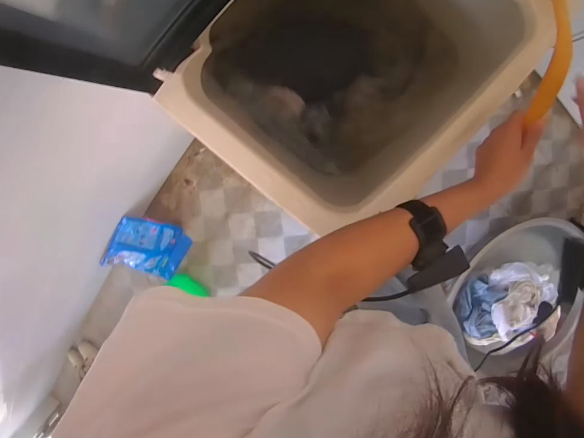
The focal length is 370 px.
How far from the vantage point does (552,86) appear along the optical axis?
327 millimetres

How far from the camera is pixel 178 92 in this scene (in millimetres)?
425

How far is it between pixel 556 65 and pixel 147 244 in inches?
53.08

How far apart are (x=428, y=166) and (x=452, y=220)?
11.8 centimetres

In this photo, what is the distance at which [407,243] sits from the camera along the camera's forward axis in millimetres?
347

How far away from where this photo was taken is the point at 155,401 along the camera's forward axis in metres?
0.154

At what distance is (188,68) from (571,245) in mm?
500

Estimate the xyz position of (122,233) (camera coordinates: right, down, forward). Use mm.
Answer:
(-620, 56, 1236)

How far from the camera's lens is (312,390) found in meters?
0.199

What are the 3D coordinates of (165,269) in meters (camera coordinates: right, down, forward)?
(-0.535, 0.215, 1.474)

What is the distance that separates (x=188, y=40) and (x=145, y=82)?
0.074m

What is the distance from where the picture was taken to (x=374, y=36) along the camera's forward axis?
77.6 cm

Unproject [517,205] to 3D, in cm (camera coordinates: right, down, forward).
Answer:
(90.5, -4.7, 126.9)

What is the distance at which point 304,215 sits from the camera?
467mm

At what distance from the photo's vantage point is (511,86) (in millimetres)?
414

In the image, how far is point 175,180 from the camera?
1.368m
